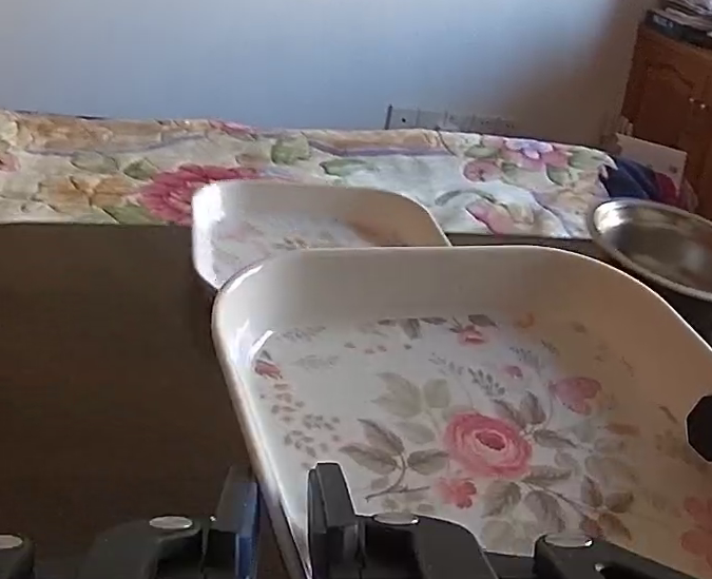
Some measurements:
Question: Say the depth of the spot at (388, 231). A rough figure will do.
Answer: 50 cm.

Question: From where this photo was taken, how far away is the spot at (284, 118)? A rough figure will do.
Answer: 220 cm.

Question: What is the depth value of the spot at (368, 485)? A rough figure will do.
Answer: 18 cm.

Question: In this photo, does the spot at (474, 43) lie less than 400 cm from the point the shot was taken from? Write 1 for yes and 0 for no.
Answer: 1

Question: Between the spot at (388, 231) and the spot at (242, 449), how far is it? A rough figure will do.
Answer: 23 cm.

Question: Can you tell how far the spot at (400, 349) is from the camera? A rough figure will do.
Answer: 22 cm.

Question: Okay, the spot at (222, 45) versus the spot at (242, 449): which one's closer to the camera?
Answer: The spot at (242, 449).

